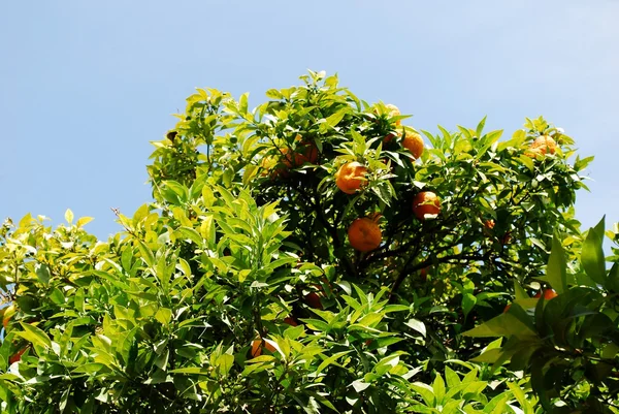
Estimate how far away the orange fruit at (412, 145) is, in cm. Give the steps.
Endpoints: (404, 132), (423, 152)
True size ≈ 13.9 cm
Size in the image = √((423 − 404)² + (152 − 132)²) = 28 px
Focal length ≈ 660 px
Distance from the camera = focal length × true size ÷ size in the image = 660 × 13.9 ÷ 28 = 327.6 cm
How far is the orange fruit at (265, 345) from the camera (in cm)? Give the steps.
Endpoints: (250, 349), (277, 349)
True size ≈ 9.9 cm
Size in the image = 277 − 250 = 27 px
Distance from the camera = focal length × true size ÷ size in the image = 660 × 9.9 ÷ 27 = 242.0 cm
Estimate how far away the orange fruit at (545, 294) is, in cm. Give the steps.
Endpoints: (535, 297), (555, 291)
True size ≈ 10.9 cm
Size in the image = √((555 − 535)² + (297 − 291)²) = 21 px
Distance from the camera = focal length × true size ÷ size in the image = 660 × 10.9 ÷ 21 = 342.6 cm
